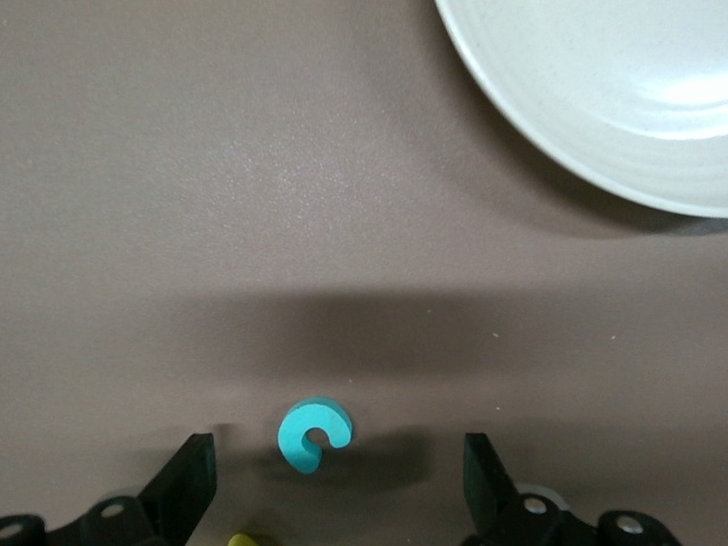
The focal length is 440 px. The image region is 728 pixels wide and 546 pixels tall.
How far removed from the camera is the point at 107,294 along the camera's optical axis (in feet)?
0.509

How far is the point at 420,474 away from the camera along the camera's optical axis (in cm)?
16.5

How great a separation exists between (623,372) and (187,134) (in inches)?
7.17

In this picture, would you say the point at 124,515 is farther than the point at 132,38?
No

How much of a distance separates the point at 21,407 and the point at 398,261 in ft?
0.476

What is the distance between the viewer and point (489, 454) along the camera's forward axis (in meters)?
0.132

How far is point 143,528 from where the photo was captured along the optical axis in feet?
0.316

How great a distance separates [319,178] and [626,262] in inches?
4.61

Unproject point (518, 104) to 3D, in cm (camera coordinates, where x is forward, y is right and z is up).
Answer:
(14.1, 4.8, 5.6)

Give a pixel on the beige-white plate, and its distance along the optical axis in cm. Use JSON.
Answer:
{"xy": [637, 102], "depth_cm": 15.3}

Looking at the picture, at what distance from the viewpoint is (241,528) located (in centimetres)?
16.3

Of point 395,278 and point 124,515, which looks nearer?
point 124,515

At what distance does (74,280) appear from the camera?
154 mm

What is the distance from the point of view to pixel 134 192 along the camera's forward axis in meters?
0.154

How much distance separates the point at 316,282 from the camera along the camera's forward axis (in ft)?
0.519

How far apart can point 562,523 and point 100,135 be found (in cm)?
18.1

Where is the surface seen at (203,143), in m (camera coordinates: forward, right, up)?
(0.154, -0.058, 0.047)

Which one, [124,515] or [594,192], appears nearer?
[124,515]
